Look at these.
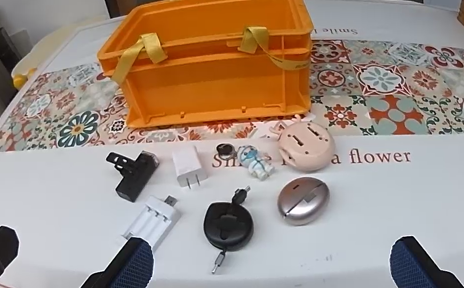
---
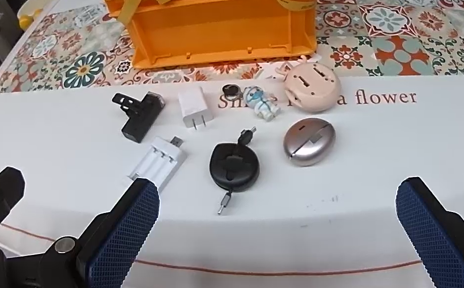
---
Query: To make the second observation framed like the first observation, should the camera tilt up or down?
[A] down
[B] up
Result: [B] up
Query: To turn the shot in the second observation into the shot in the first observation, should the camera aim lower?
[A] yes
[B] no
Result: [B] no
